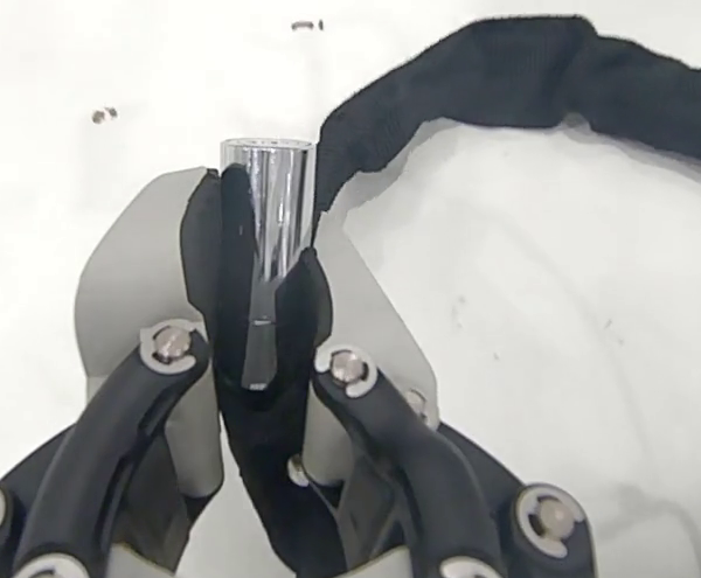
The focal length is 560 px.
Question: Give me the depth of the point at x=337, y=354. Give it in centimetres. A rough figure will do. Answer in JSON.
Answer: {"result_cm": 9}

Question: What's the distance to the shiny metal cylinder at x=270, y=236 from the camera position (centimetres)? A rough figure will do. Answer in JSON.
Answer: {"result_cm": 11}

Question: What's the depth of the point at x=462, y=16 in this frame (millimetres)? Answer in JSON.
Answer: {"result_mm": 195}

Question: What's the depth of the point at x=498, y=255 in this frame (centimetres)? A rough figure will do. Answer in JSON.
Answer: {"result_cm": 17}

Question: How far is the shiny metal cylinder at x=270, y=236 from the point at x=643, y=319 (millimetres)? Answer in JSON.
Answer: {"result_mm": 112}

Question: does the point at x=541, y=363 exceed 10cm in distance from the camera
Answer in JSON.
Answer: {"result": true}

